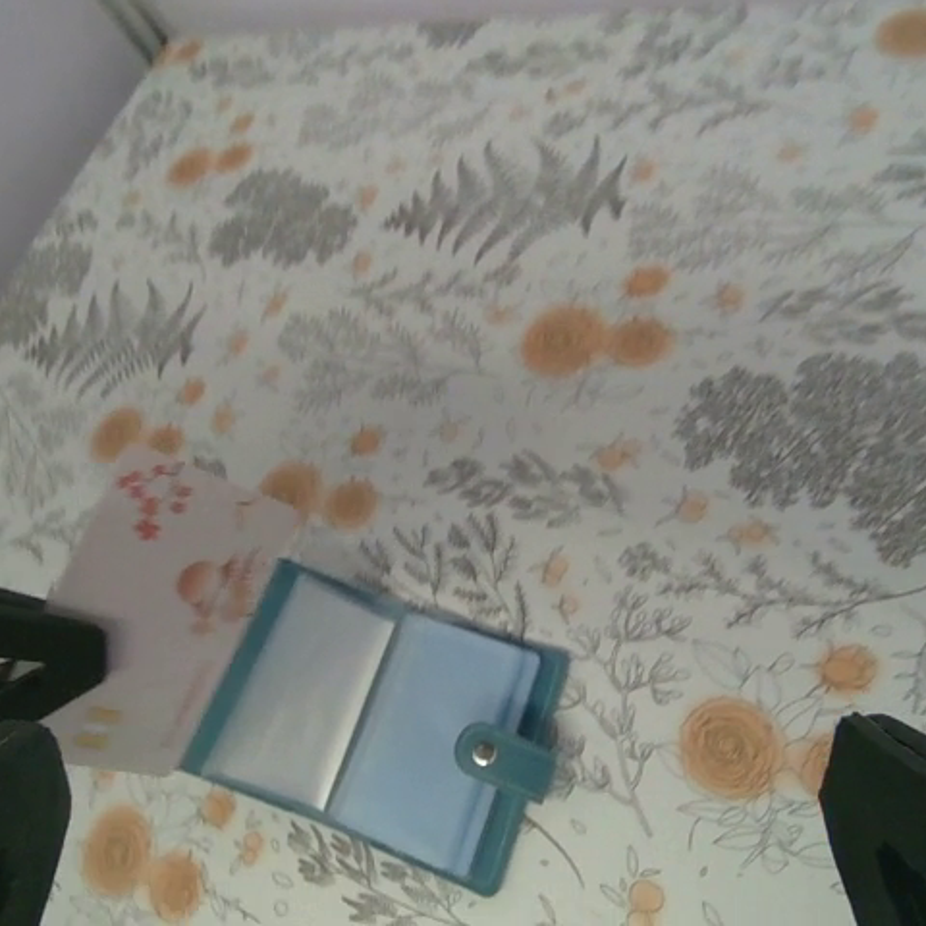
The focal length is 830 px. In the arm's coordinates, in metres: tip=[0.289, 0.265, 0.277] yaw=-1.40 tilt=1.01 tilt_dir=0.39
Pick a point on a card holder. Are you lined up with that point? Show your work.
Card holder: at (373, 724)
Going straight down, the gripper lands at: (691, 900)
Offset right in the image ≈ -0.128 m
Offset up in the image ≈ 0.071 m
Image right, in the arm's axes = (cos(yaw), sin(yaw)) = (cos(-1.40), sin(-1.40)) = (0.170, -0.985)
Image up, in the arm's axes = (-sin(yaw), cos(yaw)) = (0.985, 0.170)
Move = offset right × image right + offset up × image up = -0.128 × (0.170, -0.985) + 0.071 × (0.985, 0.170) = (0.048, 0.138) m
Target = tip + move = (0.289, 0.265) + (0.048, 0.138) = (0.337, 0.403) m
Length of the move = √(0.048² + 0.138²) = 0.146 m
Lined up (within 0.02 m)? 0.146 ≥ 0.02, so no
